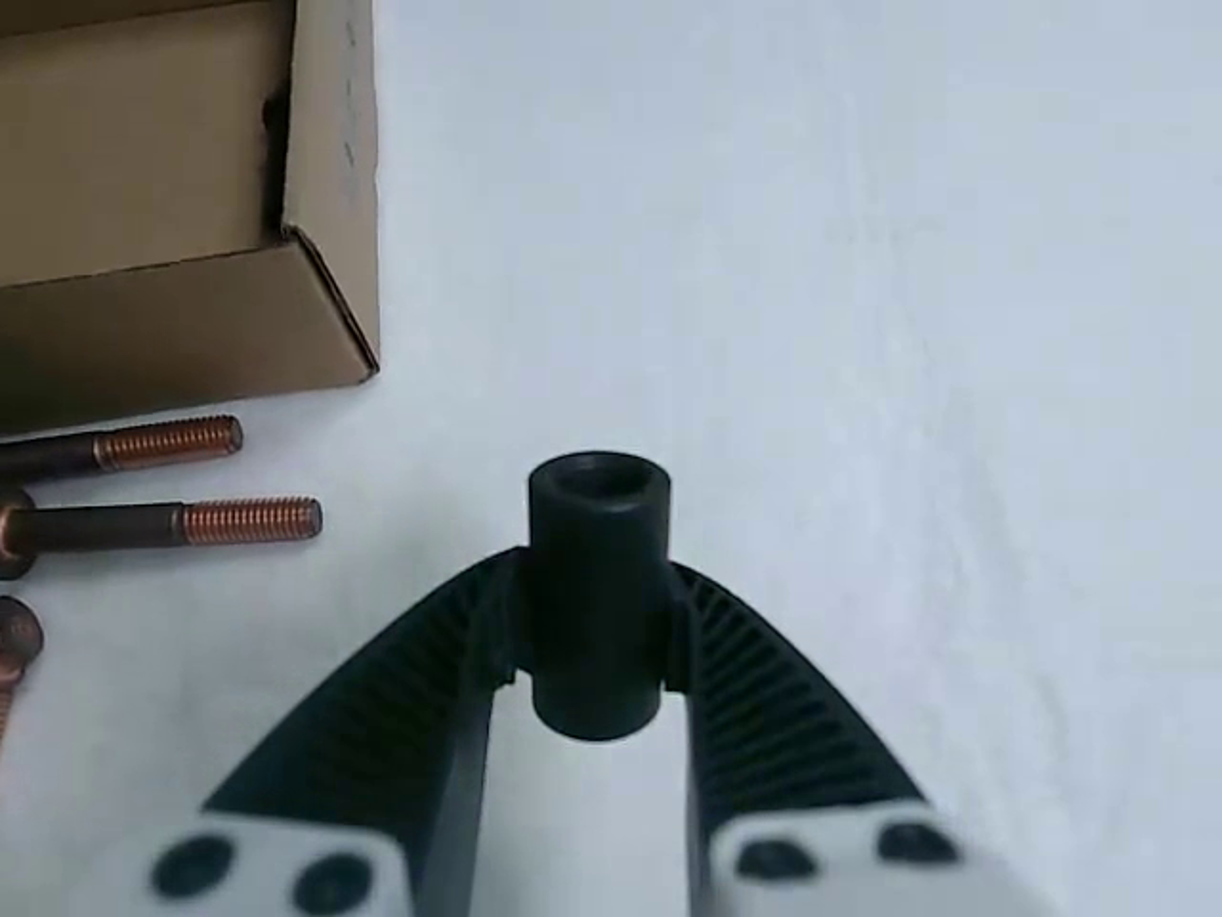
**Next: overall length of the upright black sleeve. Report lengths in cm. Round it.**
4

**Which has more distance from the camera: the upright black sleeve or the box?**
box

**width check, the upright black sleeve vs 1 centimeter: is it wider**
Yes.

